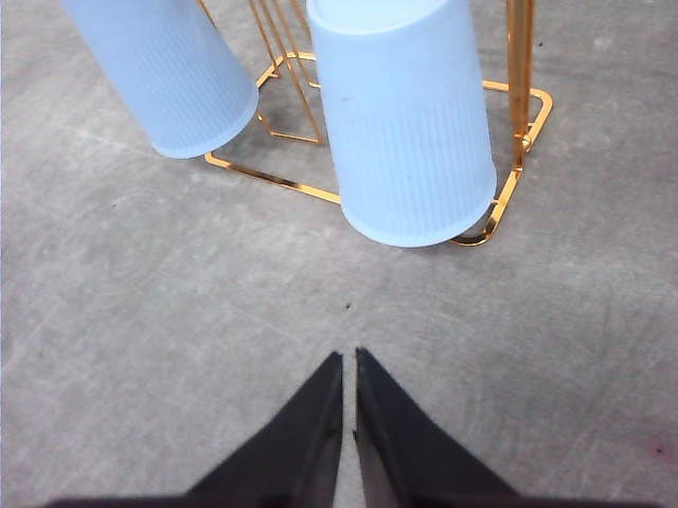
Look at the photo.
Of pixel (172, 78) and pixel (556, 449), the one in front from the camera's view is pixel (556, 449).
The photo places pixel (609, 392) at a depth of 21.9 cm.
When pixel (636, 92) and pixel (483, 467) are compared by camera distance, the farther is pixel (636, 92).
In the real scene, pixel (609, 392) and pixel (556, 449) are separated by 3.6 cm, point to point.
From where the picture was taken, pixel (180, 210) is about 35.0 cm away.
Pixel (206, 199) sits 34.9 cm from the camera.
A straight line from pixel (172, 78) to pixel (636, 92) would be 28.4 cm long.
